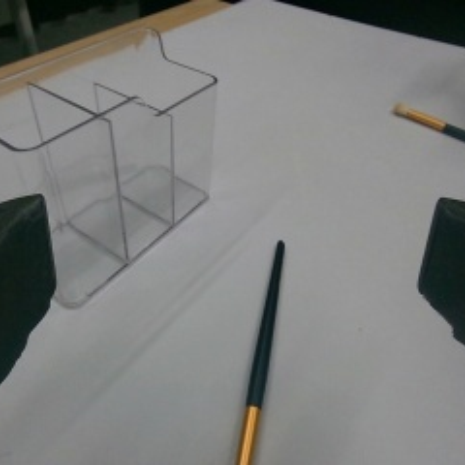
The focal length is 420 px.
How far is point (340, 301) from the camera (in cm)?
23.8
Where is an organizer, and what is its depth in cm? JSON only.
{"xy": [82, 130], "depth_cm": 17.2}
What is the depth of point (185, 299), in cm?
23.4
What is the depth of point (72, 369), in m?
0.202
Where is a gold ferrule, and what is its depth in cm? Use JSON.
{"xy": [250, 415], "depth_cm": 18.3}
